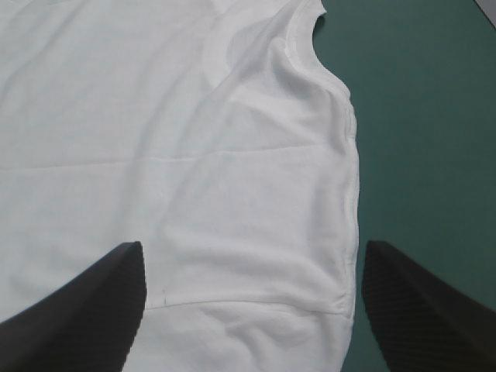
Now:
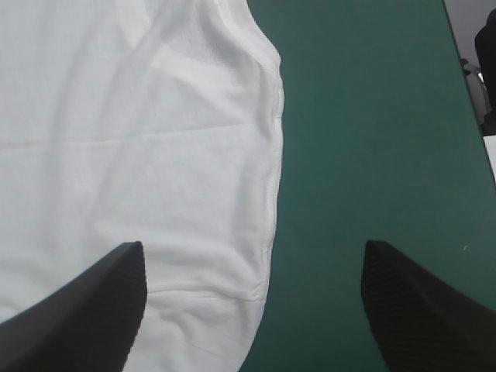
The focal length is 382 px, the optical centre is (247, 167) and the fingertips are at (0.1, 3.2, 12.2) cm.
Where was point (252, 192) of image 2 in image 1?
[328, 201]
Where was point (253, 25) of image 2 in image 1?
[321, 68]
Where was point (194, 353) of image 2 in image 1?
out of view
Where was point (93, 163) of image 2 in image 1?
[169, 176]
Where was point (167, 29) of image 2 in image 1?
[244, 74]
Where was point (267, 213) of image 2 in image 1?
[347, 222]
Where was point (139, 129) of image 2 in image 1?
[214, 148]
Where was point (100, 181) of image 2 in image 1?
[174, 191]
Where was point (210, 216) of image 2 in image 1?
[283, 226]
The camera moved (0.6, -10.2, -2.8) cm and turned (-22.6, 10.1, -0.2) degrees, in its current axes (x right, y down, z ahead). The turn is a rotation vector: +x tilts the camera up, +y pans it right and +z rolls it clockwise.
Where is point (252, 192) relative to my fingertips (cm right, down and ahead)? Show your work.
Match in image 1: (328, 201)
Lens distortion: small
Corrected for the turn = (328, 201) rotated by (22.6, -10.1, 0.2) degrees = (261, 47)
Disparity in y = 47 − 192 = -145 px
Pixels from centre = 47 − 167 = -120 px
Depth = (focal length × move down − pixels from centre × move ahead) / disparity = (382 × (-10.2) − (-120) × (-2.8)) / (-145) = (-3896.4 − 336) / (-145) = -4232.4 / (-145) = 29.2 cm
Right of the camera = (x − centre x) × depth / focal length = (252 − 247) × 29.2 / 382 = 0.4 cm
Down from the camera = (y − centre y) × depth / focal length = (192 − 167) × 29.2 / 382 = 1.9 cm
From the fingertips = (right, down, depth) − fingertips = (0.4, 1.9, 29.2) − (0.1, 3.2, 12.2) = (0.3, -1.3, 17.0) cm
Would the fingertips close on that exact spot? no
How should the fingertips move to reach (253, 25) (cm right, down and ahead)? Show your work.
Match in image 1: (321, 68)
Lens distortion: small
Corrected for the turn = (321, 68) rotated by (22.6, -10.1, 0.2) degrees = (261, -118)
Disparity in y = -118 − 25 = -143 px
Pixels from centre = -118 − 167 = -285 px
Depth = (focal length × move down − pixels from centre × move ahead) / disparity = (382 × (-10.2) − (-285) × (-2.8)) / (-143) = (-3896.4 − 798) / (-143) = -4694.4 / (-143) = 32.8 cm
Right of the camera = (x − centre x) × depth / focal length = (253 − 247) × 32.8 / 382 = 0.5 cm
Down from the camera = (y − centre y) × depth / focal length = (25 − 167) × 32.8 / 382 = -12.2 cm
From the fingertips = (right, down, depth) − fingertips = (0.5, -12.2, 32.8) − (0.1, 3.2, 12.2) = (0.4, -15.4, 20.6) cm
Would the fingertips close on that exact spot? no
